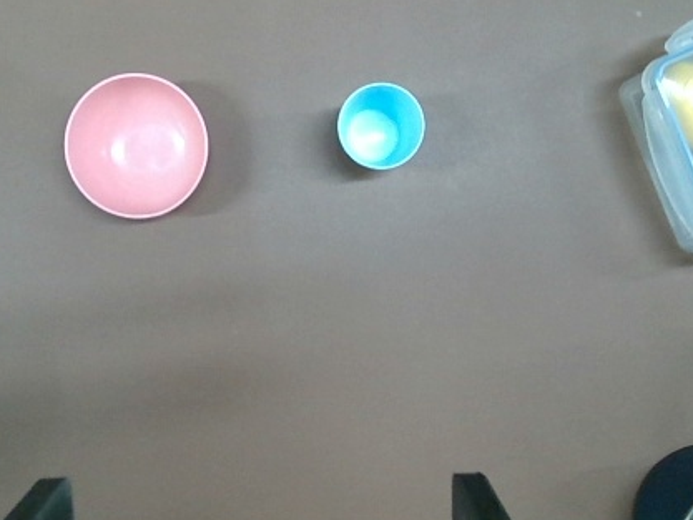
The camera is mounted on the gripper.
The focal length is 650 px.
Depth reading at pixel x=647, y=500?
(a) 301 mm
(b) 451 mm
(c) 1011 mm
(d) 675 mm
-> d
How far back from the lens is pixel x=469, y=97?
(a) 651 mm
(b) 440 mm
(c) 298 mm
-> a
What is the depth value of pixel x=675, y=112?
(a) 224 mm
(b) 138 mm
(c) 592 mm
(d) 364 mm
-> c
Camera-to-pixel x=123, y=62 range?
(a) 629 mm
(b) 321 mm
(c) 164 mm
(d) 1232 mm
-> a
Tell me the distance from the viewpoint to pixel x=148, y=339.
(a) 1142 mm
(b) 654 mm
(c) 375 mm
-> b
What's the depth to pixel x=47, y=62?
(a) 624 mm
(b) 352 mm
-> a
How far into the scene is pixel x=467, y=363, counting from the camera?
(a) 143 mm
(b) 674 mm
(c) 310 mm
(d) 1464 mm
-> b
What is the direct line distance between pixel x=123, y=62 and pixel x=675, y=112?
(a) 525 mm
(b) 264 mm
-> a
